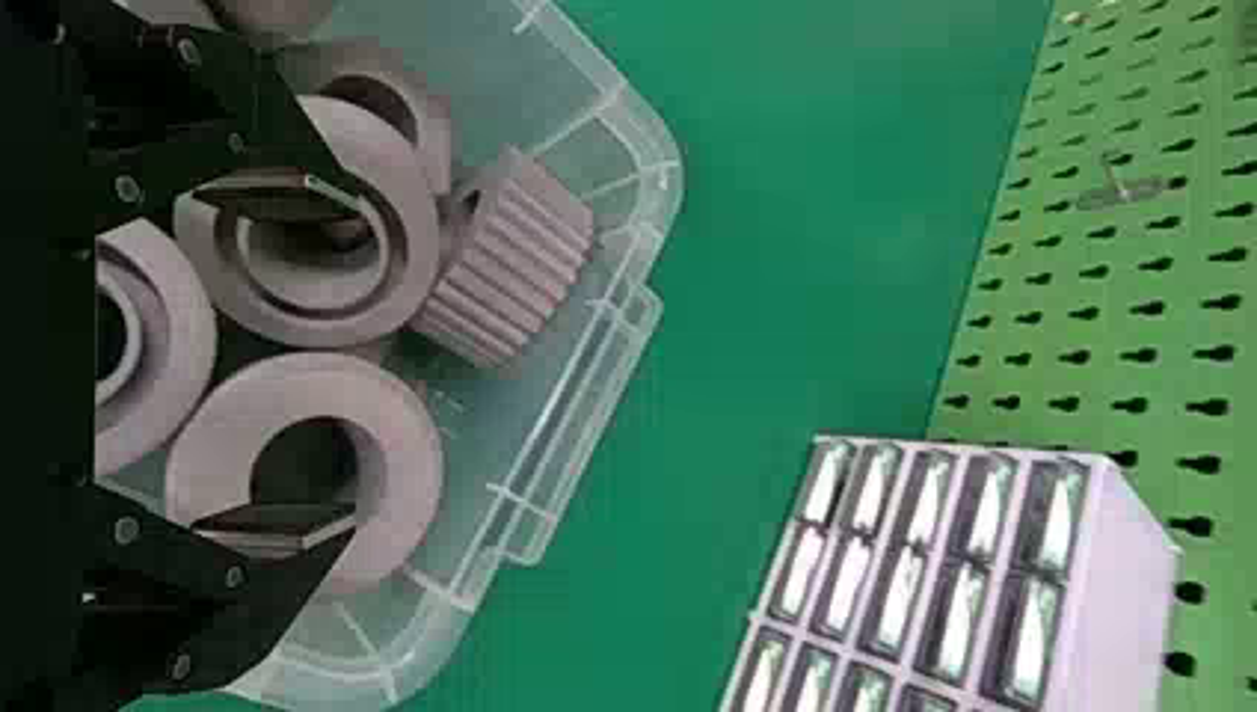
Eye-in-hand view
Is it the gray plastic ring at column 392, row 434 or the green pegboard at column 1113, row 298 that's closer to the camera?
the gray plastic ring
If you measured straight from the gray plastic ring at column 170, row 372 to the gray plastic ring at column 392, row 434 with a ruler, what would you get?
78 millimeters
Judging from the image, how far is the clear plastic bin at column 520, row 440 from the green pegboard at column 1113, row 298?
613 millimeters
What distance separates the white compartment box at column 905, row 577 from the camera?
438 millimeters
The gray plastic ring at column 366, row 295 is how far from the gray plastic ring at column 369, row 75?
109 millimeters
